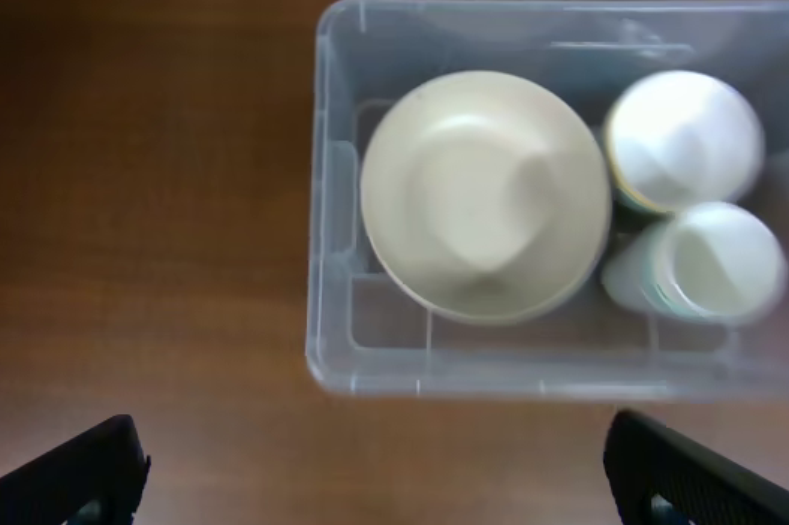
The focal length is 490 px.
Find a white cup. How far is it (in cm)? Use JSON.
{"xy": [699, 272], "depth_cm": 33.3}
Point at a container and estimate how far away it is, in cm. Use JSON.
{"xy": [596, 350], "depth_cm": 44.7}
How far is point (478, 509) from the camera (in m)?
0.433
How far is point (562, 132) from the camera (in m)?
0.412
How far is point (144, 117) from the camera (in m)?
0.482
